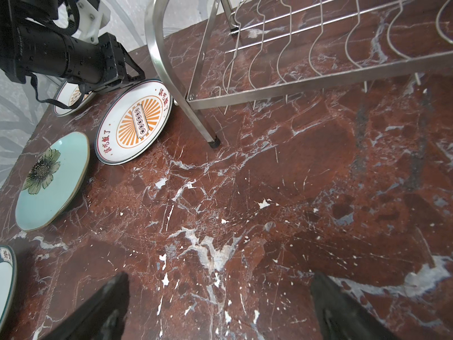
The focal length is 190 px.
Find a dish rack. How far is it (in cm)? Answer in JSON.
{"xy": [188, 98], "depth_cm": 20.6}
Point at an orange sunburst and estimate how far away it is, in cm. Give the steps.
Position in the image: (127, 138)
Opposite edges: (122, 146), (156, 97)
Size in pixels = √((156 − 122)² + (146 − 97)²) = 60 px
Real size ≈ 11.0 cm
Depth = focal length × real size ÷ size in pixels = 190 × 11.0 ÷ 60 = 34.8 cm
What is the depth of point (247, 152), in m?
0.25
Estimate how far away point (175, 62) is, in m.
0.41
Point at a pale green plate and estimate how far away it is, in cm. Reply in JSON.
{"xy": [55, 176], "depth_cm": 40.5}
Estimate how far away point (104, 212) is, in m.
0.31
